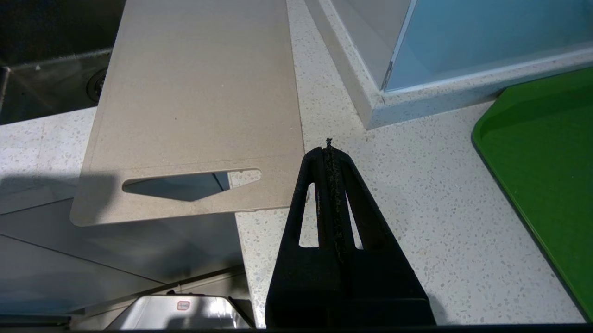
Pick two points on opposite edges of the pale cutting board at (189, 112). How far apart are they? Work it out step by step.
Real span ≈ 24.7 cm
Edges: (96, 112), (299, 112)
Span in pixels = 299 - 96 = 203 px
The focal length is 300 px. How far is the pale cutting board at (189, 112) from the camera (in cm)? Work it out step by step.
Distance from the camera = focal length × real span / span in pixels = 300 × 24.7 / 203 = 36.5 cm
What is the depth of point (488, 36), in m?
0.29
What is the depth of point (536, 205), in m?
0.30
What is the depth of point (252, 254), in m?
0.29
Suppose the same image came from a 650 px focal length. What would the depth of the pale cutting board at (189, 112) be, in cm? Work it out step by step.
Distance from the camera = focal length × real span / span in pixels = 650 × 24.7 / 203 = 79.1 cm
